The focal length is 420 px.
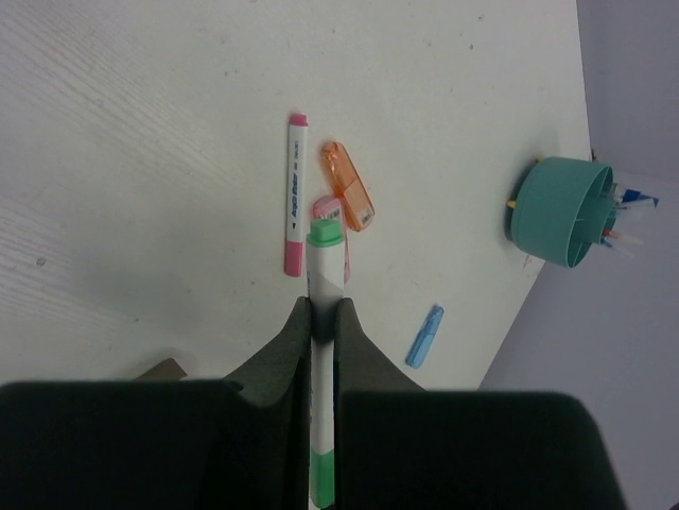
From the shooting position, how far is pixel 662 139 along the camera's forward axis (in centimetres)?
71.7

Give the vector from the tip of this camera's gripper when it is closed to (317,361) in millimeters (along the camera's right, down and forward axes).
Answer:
(-2, 13, 3)

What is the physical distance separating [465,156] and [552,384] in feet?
1.721

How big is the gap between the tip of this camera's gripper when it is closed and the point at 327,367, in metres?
0.016

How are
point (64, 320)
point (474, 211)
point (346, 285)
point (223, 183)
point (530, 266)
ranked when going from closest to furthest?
point (64, 320), point (223, 183), point (346, 285), point (474, 211), point (530, 266)

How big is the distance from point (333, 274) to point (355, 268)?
255 millimetres

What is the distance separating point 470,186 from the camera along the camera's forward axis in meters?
0.496

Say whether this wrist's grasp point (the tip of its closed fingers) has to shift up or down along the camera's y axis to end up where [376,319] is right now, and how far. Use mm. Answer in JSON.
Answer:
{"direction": "down", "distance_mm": 41}

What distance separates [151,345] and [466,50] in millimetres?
379

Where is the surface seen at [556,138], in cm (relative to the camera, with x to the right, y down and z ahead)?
(32.7, -18.5, 63.7)

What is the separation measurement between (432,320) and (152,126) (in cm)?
40.4

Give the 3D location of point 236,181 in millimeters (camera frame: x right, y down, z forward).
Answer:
(-72, -51, 272)

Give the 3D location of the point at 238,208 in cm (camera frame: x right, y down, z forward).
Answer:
(-7.3, -3.3, 28.0)

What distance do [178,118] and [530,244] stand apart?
0.503m

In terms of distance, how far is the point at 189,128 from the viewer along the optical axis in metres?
0.239

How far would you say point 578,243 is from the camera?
585 millimetres

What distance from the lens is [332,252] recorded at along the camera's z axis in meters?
0.135

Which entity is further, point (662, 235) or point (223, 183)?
point (662, 235)

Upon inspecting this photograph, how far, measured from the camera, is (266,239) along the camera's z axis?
30.7 centimetres

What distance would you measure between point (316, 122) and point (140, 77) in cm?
12.4

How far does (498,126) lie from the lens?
1.625ft

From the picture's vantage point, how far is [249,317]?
0.321m

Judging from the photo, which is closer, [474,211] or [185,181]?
[185,181]

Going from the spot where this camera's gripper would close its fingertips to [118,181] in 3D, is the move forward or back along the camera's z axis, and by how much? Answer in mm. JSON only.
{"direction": "forward", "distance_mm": 73}

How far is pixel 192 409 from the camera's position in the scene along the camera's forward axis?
0.044m

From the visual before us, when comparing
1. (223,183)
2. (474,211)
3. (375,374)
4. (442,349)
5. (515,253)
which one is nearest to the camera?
(375,374)

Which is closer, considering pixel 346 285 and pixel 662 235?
pixel 346 285
